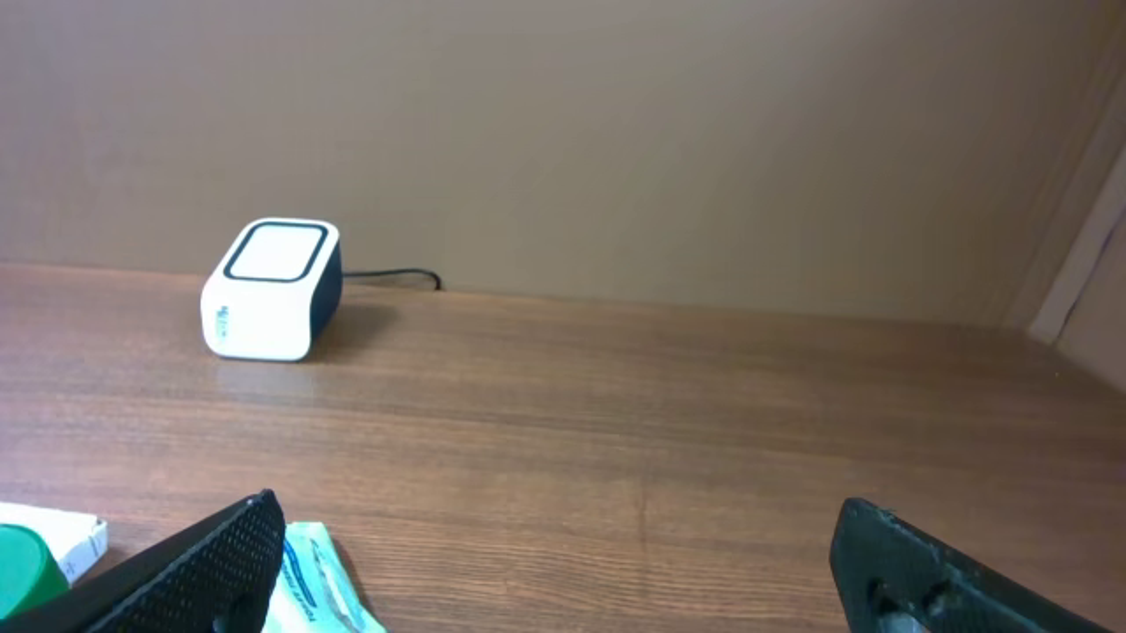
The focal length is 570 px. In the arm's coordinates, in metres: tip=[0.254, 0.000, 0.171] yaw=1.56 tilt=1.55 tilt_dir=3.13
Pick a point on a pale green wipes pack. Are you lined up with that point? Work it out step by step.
Pale green wipes pack: at (314, 600)
Spot straight below the gripper: below the image
Offset right in the image ≈ -0.096 m
Offset up in the image ≈ 0.098 m
Image right, in the arm's axes = (cos(yaw), sin(yaw)) = (cos(1.56), sin(1.56)) = (0.011, 1.000)
Image up, in the arm's axes = (-sin(yaw), cos(yaw)) = (-1.000, 0.011)
Move = offset right × image right + offset up × image up = -0.096 × (0.011, 1.000) + 0.098 × (-1.000, 0.011) = (-0.099, -0.095) m
New position = tip + move = (0.254, 0.000) + (-0.099, -0.095) = (0.155, -0.095) m
Length of the move = √((-0.099)² + (-0.095)²) = 0.137 m
Lined up (within 0.02 m)? 0.137 ≥ 0.02, so no
